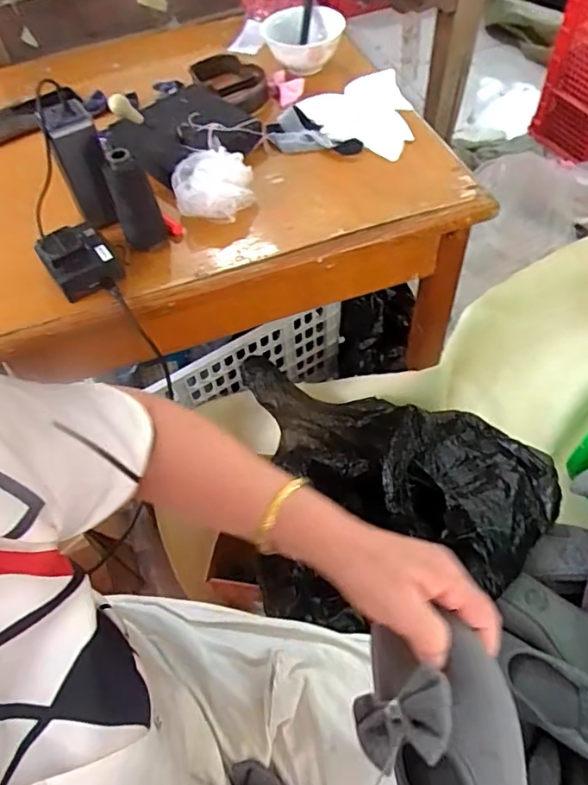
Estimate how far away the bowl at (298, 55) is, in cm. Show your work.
Edges: (260, 28), (345, 28)
Physical size ≈ 12.9 cm
Size in the image = 345 − 260 = 85 px
Focal length ≈ 550 px
Depth = focal length × physical size / size in the image = 550 × 12.9 / 85 = 83.5 cm
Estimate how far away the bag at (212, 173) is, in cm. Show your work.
Edges: (212, 135), (213, 220)
Physical size ≈ 10.2 cm
Size in the image = √((213 − 212)² + (220 − 135)²) = 85 px
Depth = focal length × physical size / size in the image = 550 × 10.2 / 85 = 66.0 cm
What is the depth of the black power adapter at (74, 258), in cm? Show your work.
Edges: (58, 228), (99, 290)
Physical size ≈ 8.2 cm
Size in the image = √((99 − 58)² + (290 − 228)²) = 74 px
Depth = focal length × physical size / size in the image = 550 × 8.2 / 74 = 60.9 cm
